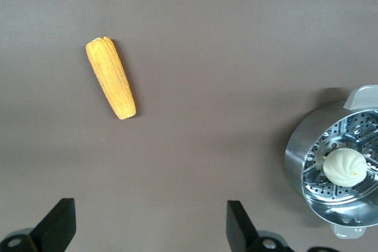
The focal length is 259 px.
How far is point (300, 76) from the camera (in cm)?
50.3
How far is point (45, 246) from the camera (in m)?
0.115
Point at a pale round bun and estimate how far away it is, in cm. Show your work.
Pixel: (345, 166)
Edges: (337, 149), (354, 185)
Apparent size = √((354 − 337)² + (185 − 149)²) = 40 px
Physical size ≈ 7.5 cm
Distance from the camera = focal length × physical size / apparent size = 259 × 7.5 / 40 = 48.6 cm
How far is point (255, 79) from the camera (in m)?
0.505
